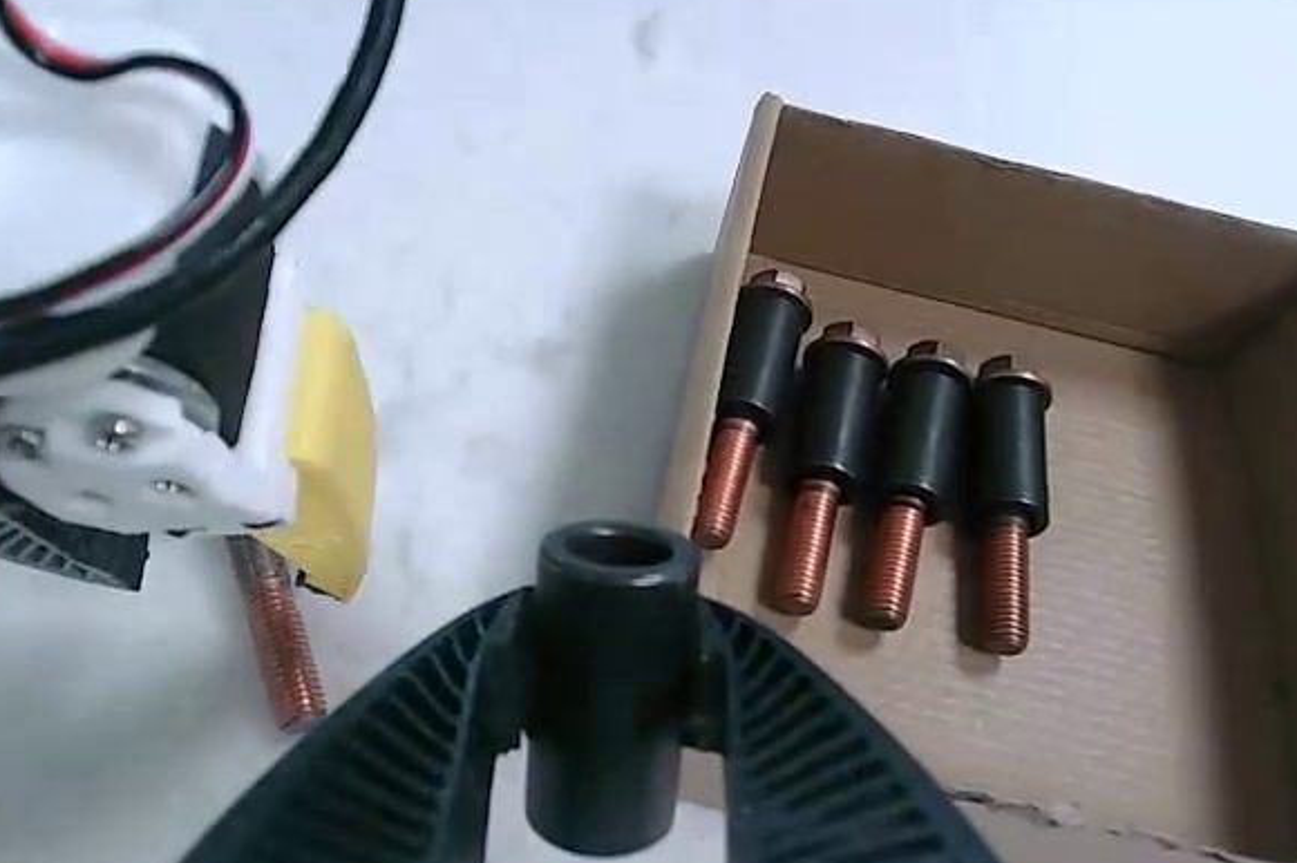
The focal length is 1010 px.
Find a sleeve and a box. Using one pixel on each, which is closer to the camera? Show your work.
Sleeve: pixel (613, 703), depth ≈ 12.0 cm
Box: pixel (991, 224), depth ≈ 24.9 cm
Comparison: 12.0 < 24.9
Answer: sleeve
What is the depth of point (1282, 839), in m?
0.210
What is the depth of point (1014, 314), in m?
0.271
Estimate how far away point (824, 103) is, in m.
0.316
